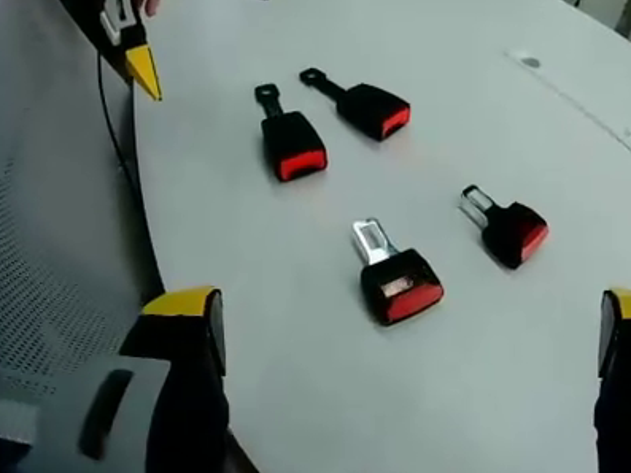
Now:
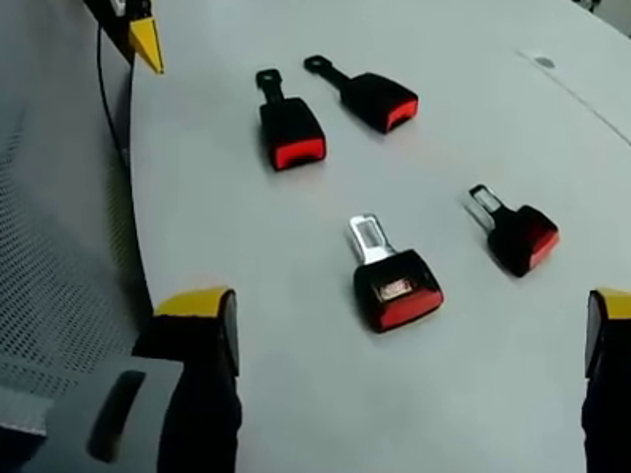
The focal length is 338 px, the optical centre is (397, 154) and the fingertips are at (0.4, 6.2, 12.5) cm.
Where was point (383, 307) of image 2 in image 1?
[389, 302]
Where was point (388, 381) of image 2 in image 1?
[396, 371]
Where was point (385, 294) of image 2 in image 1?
[390, 290]
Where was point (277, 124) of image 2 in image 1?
[278, 137]
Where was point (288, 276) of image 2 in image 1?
[298, 280]
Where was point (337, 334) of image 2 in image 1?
[342, 330]
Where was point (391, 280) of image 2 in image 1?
[395, 277]
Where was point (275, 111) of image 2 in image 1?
[276, 125]
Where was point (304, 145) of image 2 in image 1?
[306, 156]
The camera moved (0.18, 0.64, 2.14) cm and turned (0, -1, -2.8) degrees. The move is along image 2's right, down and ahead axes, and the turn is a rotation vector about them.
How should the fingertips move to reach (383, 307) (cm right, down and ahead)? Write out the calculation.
Same point in image 1: (389, 302)
Lens distortion: small
Corrected for the turn = (389, 302) rotated by (0, 1, 2.8) degrees = (388, 302)
Shift in x = 388 - 383 = 5 px, too small to triangulate
Depth ≈ 20.2 cm
Right of the camera ≈ -0.9 cm
Down from the camera ≈ 9.9 cm
Offset = (right, down, depth) - fingertips = (-0.9, 9.9, 20.2) - (0.4, 6.2, 12.5) = (-1.3, 3.7, 7.7) cm
Between the fingers? no
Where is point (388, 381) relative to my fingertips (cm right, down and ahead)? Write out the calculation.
Same point in image 1: (396, 371)
Lens distortion: too large to triangulate
Depth ≈ 18.5 cm
Right of the camera ≈ -0.6 cm
Down from the camera ≈ 15.0 cm
Offset = (right, down, depth) - fingertips = (-0.6, 15.0, 18.5) - (0.4, 6.2, 12.5) = (-1.0, 8.8, 6.0) cm
Between the fingers? no
